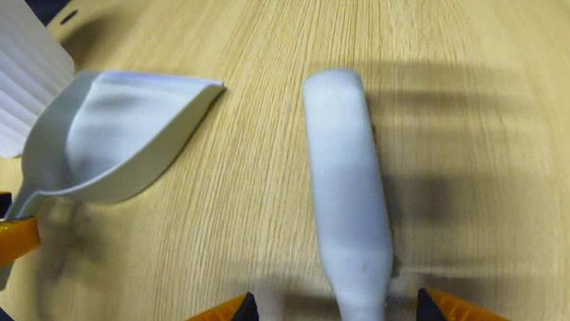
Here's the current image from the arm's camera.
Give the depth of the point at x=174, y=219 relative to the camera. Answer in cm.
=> 20.8 centimetres
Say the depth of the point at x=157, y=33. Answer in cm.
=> 31.0 centimetres
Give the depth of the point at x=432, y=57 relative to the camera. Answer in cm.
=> 21.9 centimetres
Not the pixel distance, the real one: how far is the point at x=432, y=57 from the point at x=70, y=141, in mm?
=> 359 millimetres
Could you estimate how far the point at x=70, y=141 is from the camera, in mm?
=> 273 millimetres
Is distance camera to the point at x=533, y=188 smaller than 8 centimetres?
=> nope
